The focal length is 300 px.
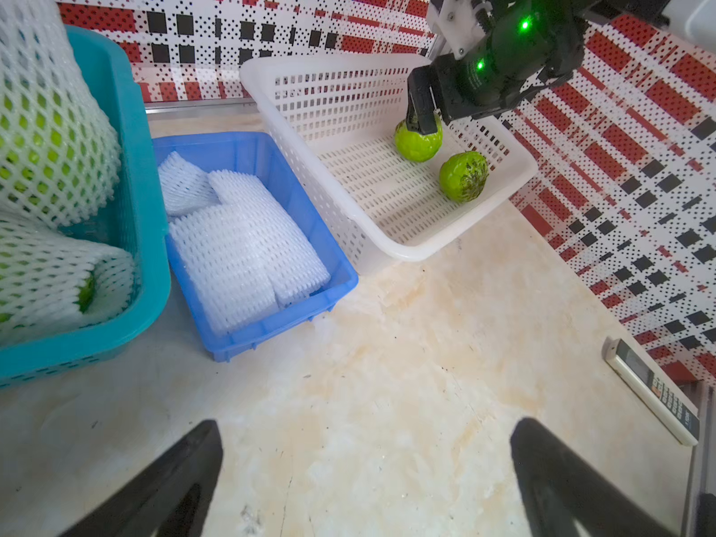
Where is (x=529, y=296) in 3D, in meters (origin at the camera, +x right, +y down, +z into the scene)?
(0.256, 0.040, 0.444)

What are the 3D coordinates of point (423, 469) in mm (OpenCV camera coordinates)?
(59, 169, 272)

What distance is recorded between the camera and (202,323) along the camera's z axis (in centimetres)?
21.2

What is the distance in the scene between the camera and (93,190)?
20.7 centimetres

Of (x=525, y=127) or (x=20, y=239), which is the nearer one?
(x=20, y=239)

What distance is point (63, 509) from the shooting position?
0.621 ft

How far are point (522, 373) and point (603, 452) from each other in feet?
0.396

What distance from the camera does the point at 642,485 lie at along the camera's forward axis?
0.343m

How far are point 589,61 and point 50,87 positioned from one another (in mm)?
659

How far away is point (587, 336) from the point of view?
0.446 m

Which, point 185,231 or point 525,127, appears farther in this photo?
point 525,127

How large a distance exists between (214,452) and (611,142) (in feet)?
2.137

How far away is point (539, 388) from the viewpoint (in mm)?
364

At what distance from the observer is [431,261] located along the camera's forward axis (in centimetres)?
41.0

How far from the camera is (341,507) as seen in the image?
23.7 centimetres

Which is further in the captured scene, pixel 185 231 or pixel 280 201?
pixel 280 201

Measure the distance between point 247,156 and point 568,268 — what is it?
536mm

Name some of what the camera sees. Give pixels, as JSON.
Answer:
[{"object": "plain apple", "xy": [419, 140]}]
